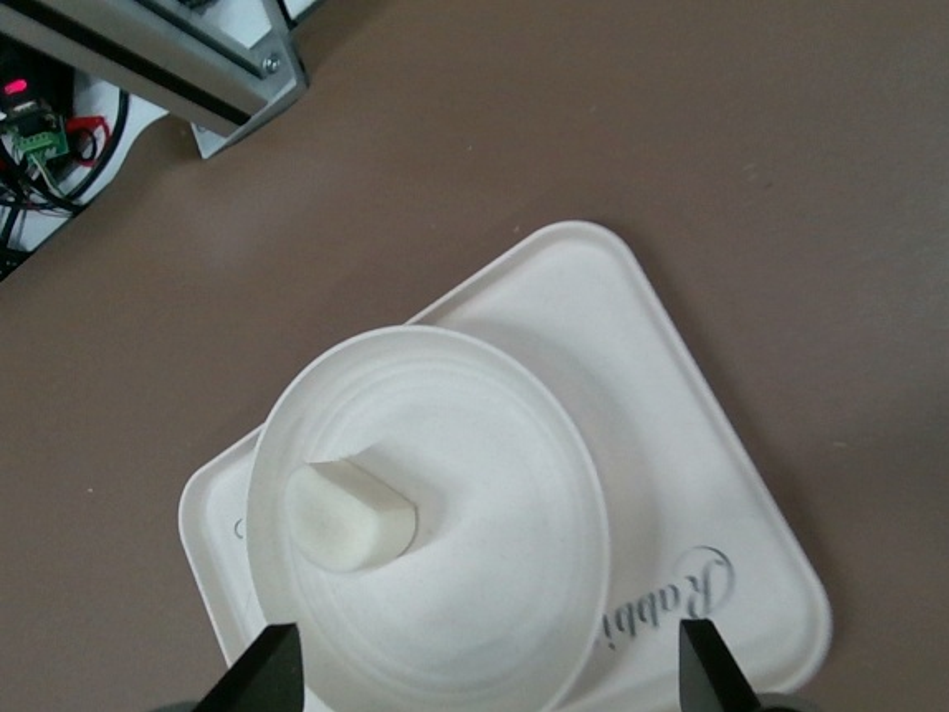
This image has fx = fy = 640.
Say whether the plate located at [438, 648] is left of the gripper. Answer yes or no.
Yes.

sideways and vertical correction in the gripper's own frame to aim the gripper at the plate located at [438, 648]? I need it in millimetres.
Left: 36 mm and down: 85 mm.

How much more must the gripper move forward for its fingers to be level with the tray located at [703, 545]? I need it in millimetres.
107 mm.

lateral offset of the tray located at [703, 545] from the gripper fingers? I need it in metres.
Right: 0.084 m.

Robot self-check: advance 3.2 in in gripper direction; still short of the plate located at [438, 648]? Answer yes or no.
Yes.

